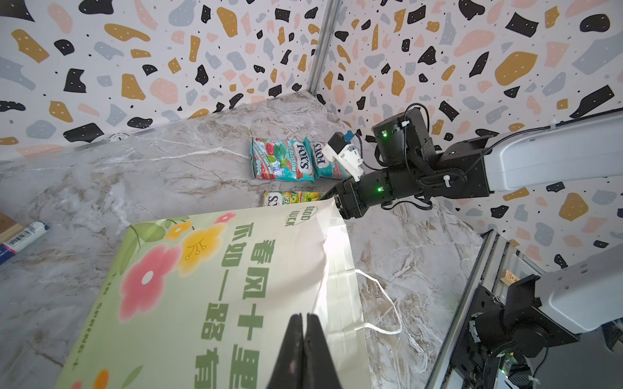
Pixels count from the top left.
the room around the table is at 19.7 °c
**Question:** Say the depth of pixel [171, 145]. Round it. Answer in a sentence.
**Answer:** The depth is 49 centimeters.

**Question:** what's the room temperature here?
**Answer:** 19.7 °c

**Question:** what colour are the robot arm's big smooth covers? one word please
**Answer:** white

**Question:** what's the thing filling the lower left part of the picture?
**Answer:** a pale bag with flowers printed on it

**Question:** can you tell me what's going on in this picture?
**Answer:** a robot arm's gripper is at the top corner of a pale bag with flowers and chinese writing, on a marbled table with a few colourful packets behind it.

